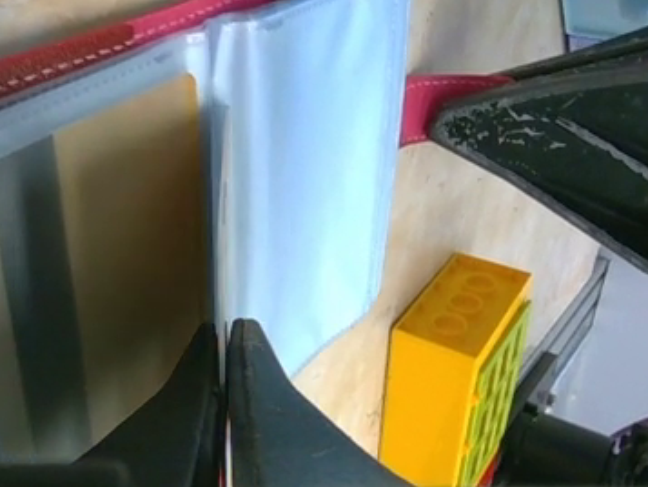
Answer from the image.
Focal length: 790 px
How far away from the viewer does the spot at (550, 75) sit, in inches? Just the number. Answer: 9.1
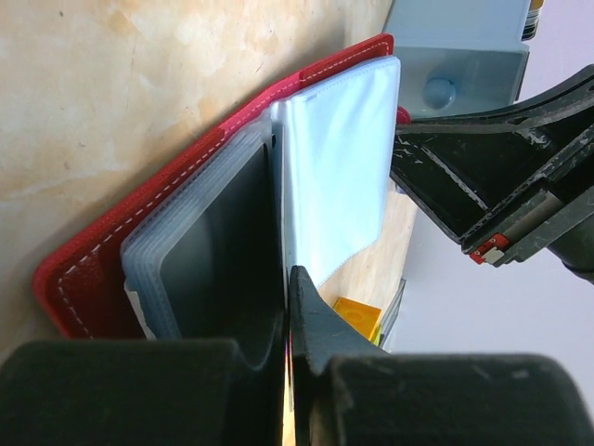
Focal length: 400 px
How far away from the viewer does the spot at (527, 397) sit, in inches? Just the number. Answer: 1.3
